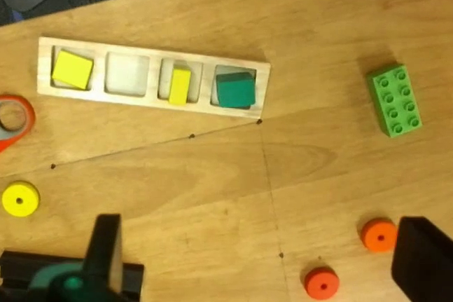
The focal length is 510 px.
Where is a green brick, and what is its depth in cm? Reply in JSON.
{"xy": [395, 100], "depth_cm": 48.6}
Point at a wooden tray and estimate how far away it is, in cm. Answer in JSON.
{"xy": [148, 99], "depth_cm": 48.8}
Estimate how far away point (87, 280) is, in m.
0.117
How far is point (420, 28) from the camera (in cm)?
48.2
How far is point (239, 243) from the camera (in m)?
0.555
